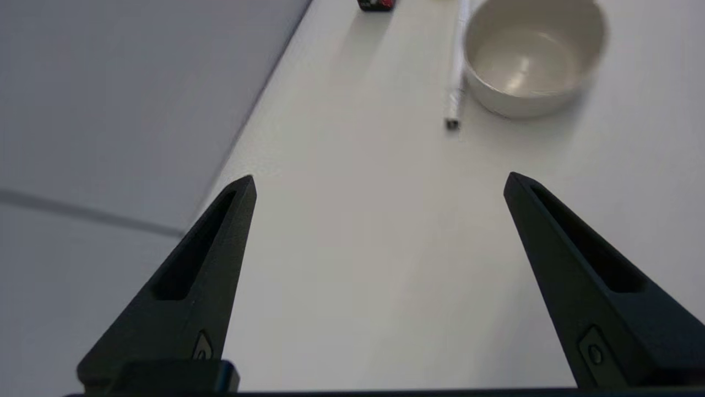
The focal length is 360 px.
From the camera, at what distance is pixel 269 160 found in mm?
417

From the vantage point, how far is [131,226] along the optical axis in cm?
35.2

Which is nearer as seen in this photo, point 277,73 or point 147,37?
point 147,37

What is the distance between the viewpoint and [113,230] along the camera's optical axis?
1.105 ft

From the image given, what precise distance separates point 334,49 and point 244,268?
27.7 cm

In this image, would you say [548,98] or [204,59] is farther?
[204,59]

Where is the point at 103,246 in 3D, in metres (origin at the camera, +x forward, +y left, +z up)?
(0.333, 0.240, -0.041)

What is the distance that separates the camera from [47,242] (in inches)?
11.41

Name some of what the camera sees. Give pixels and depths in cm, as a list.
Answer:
- black marker (455,71): 37.1 cm
- white bowl (531,55): 34.2 cm

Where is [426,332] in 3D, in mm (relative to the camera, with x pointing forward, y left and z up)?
(318, -61, -116)

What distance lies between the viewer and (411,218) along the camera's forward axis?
347 millimetres

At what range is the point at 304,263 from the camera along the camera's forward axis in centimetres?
37.1

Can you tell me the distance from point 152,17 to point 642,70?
0.429 metres

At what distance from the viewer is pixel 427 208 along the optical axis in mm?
344

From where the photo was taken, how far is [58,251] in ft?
0.980

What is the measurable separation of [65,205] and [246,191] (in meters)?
0.275

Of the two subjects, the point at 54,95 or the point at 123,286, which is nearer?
the point at 54,95

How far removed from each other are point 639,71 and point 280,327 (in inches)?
16.28
